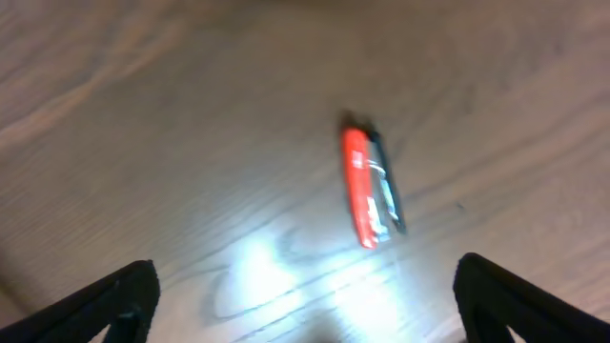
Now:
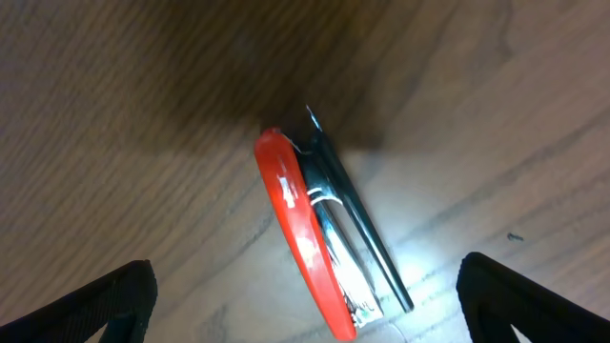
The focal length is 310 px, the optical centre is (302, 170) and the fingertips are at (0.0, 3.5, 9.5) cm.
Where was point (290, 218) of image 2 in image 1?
[355, 173]
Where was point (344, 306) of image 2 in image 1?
[371, 228]
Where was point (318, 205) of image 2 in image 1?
[370, 169]
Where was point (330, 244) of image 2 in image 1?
[370, 192]
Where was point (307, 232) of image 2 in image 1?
[362, 182]
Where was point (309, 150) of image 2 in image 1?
[372, 141]
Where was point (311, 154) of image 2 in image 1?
[373, 143]
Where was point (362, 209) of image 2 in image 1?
[391, 175]
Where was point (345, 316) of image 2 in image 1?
[370, 234]
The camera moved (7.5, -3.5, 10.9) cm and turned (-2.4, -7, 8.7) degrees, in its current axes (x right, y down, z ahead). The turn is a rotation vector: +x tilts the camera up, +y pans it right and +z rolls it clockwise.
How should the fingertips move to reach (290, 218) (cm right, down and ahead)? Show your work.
Same point in image 1: (355, 173)
Lens distortion: small
Corrected for the turn = (355, 173) rotated by (2.4, 7, -8.7) degrees = (394, 149)
Shift in x = 394 − 290 = 104 px
Pixels from centre = 394 − 302 = 92 px
Depth = (focal length × move right − pixels from centre × move ahead) ÷ shift = (310 × 7.5 − 92 × 10.9) ÷ 104 = (2325 − 1002.8) ÷ 104 = 1322.2 ÷ 104 = 12.7 cm
Right of the camera = (x − centre x) × depth ÷ focal length = (290 − 302) × 12.7 ÷ 310 = -0.5 cm
Down from the camera = (y − centre y) × depth ÷ focal length = (218 − 170) × 12.7 ÷ 310 = 2.0 cm
From the fingertips = (right, down, depth) − fingertips = (-0.5, 2.0, 12.7) − (0.0, 3.5, 9.5) = (-0.5, -1.5, 3.2) cm
Between the fingers? no
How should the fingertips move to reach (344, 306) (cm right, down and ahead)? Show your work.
Same point in image 1: (371, 228)
Lens distortion: small
Corrected for the turn = (371, 228) rotated by (2.4, 7, -8.7) degrees = (419, 202)
Shift in y = 202 − 306 = -104 px
Pixels from centre = 202 − 170 = 32 px
Depth = (focal length × move down − pixels from centre × move ahead) ÷ shift = (310 × (-3.5) − 32 × 10.9) ÷ (-104) = (-1085 − 348.8) ÷ (-104) = -1433.8 ÷ (-104) = 13.8 cm
Right of the camera = (x − centre x) × depth ÷ focal length = (344 − 302) × 13.8 ÷ 310 = 1.9 cm
Down from the camera = (y − centre y) × depth ÷ focal length = (306 − 170) × 13.8 ÷ 310 = 6.1 cm
From the fingertips = (right, down, depth) − fingertips = (1.9, 6.1, 13.8) − (0.0, 3.5, 9.5) = (1.9, 2.6, 4.3) cm
Between the fingers? no
